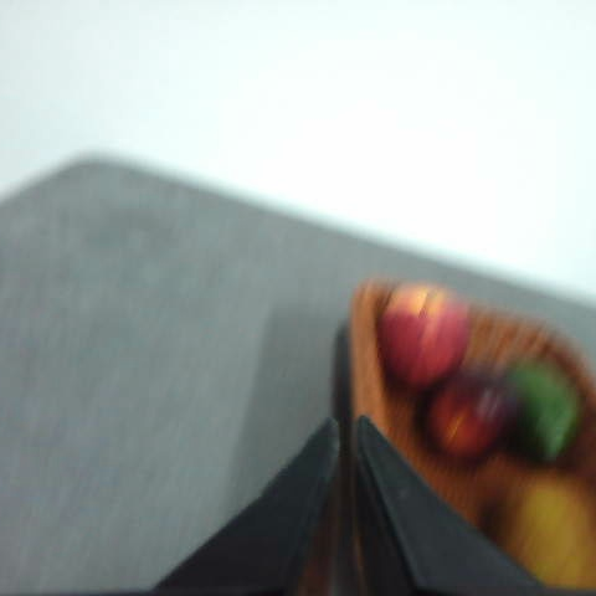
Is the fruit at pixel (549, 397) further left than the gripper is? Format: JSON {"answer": false}
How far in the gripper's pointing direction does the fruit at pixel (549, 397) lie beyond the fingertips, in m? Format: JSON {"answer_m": 0.235}
